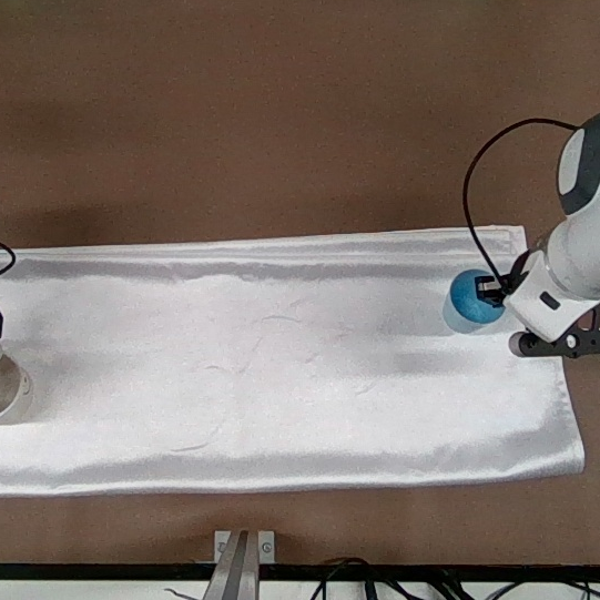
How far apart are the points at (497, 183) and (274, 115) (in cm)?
36.0
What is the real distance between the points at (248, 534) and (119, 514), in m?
0.17
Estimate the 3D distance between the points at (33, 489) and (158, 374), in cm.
22.1
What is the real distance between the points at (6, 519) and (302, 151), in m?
0.67
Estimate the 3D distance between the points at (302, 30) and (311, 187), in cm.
27.9
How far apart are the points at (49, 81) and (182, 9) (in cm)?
25.3
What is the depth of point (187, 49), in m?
1.22
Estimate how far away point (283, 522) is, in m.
0.96
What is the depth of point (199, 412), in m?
1.01
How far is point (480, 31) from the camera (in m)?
1.21
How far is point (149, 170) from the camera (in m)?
1.15
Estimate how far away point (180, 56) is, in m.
1.21
